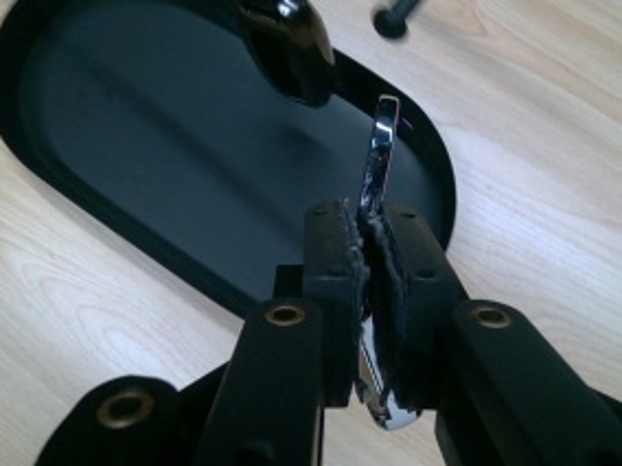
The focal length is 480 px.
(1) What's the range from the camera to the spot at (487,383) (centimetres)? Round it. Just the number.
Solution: 6
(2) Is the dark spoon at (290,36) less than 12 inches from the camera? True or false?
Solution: True.
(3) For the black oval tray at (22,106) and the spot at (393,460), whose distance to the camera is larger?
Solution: black oval tray at (22,106)
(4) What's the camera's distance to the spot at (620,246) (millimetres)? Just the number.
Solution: 273
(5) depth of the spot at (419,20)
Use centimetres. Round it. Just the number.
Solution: 30
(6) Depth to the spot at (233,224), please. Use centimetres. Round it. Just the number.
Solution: 29
